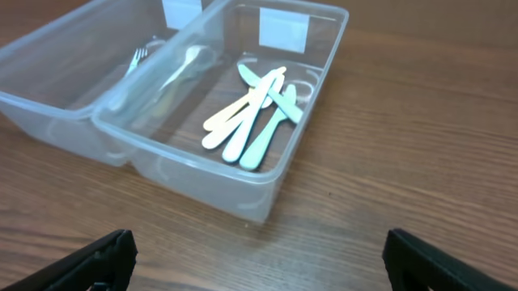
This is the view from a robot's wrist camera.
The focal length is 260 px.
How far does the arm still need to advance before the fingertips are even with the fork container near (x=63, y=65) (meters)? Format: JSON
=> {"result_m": 0.323}
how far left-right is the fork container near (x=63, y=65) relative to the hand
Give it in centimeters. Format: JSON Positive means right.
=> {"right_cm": -28.7}
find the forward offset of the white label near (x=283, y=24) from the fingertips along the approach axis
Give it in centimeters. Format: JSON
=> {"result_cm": 39.0}
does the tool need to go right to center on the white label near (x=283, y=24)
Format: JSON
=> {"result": true}
